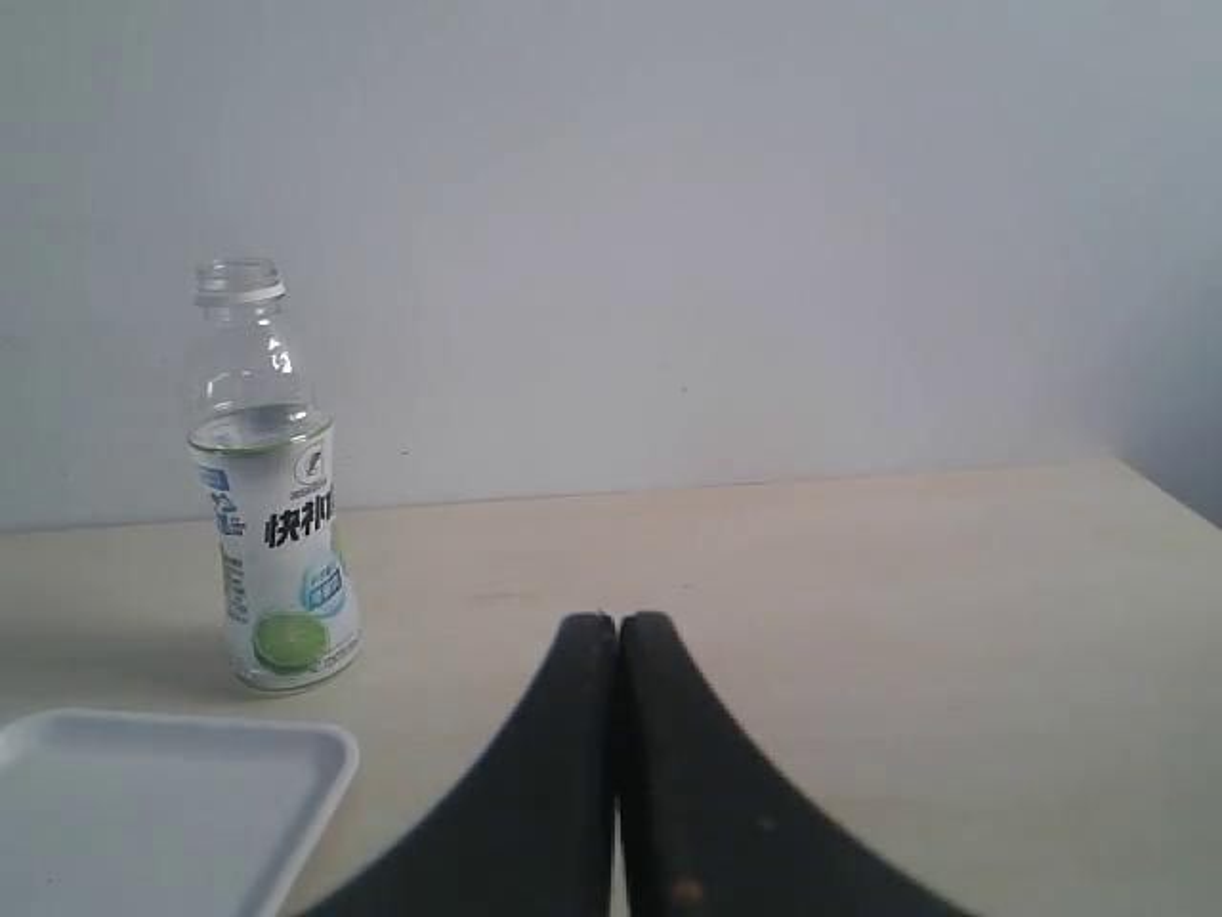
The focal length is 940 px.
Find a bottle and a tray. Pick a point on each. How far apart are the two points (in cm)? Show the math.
Bottle: at (270, 514), depth: about 47.7 cm
Tray: at (287, 765), depth: about 46.0 cm
Difference across the image: about 12.1 cm
Depth difference = 47.7 - 46.0 = 1.7 cm
Total distance = sqrt(difference across the image^2 + depth difference^2) = sqrt(12.1^2 + 1.7^2) = 12.2 cm
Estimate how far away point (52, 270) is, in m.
0.64
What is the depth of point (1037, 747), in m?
0.45
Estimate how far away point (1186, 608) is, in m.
0.55
